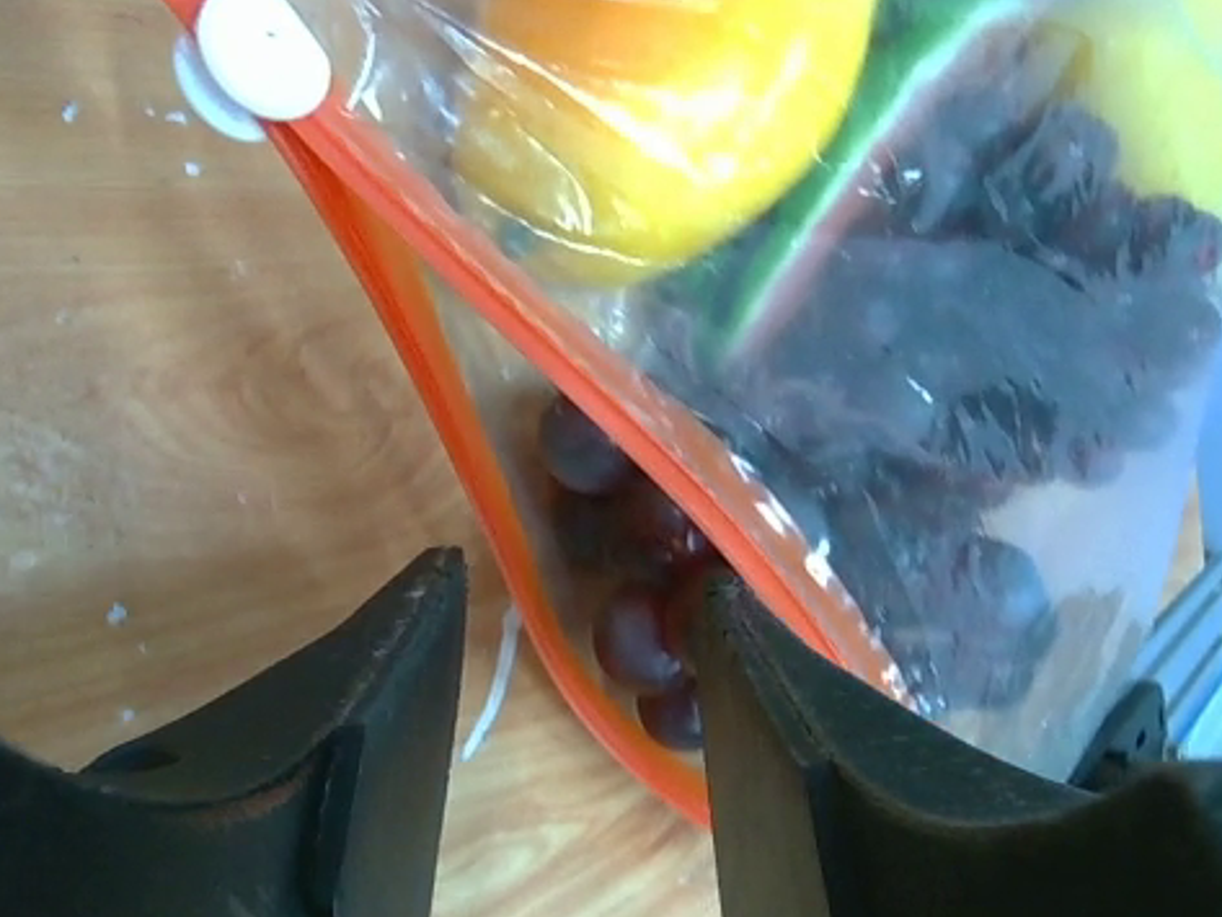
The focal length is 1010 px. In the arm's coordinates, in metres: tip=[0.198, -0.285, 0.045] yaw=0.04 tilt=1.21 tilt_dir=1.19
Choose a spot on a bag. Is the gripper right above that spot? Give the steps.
Bag: at (778, 187)
Spot straight below the gripper: (404, 586)
Offset right in the picture ≈ 0.033 m
Offset up in the picture ≈ 0.069 m
Picture right, in the arm's axes = (cos(yaw), sin(yaw)) = (cos(0.04), sin(0.04)) = (0.999, 0.040)
Picture up, in the arm's axes = (-sin(yaw), cos(yaw)) = (-0.040, 0.999)
Move = offset right · picture right + offset up · picture up = 0.033 · (0.999, 0.040) + 0.069 · (-0.040, 0.999) = (0.030, 0.070) m
Target = tip + move = (0.198, -0.285) + (0.030, 0.070) = (0.228, -0.215) m
Length of the move = √(0.030² + 0.070²) = 0.076 m
Lined up (within 0.02 m)? 0.076 ≥ 0.02, so no
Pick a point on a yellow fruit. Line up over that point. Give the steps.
Yellow fruit: at (665, 65)
Spot straight below the gripper: (404, 586)
Offset right in the picture ≈ 0.005 m
Offset up in the picture ≈ 0.081 m
Picture right, in the arm's axes = (cos(yaw), sin(yaw)) = (cos(0.04), sin(0.04)) = (0.999, 0.040)
Picture up, in the arm's axes = (-sin(yaw), cos(yaw)) = (-0.040, 0.999)
Move = offset right · picture right + offset up · picture up = 0.005 · (0.999, 0.040) + 0.081 · (-0.040, 0.999) = (0.002, 0.081) m
Target = tip + move = (0.198, -0.285) + (0.002, 0.081) = (0.200, -0.204) m
Length of the move = √(0.002² + 0.081²) = 0.081 m
Lined up before moving (within 0.02 m)? 0.081 ≥ 0.02, so no
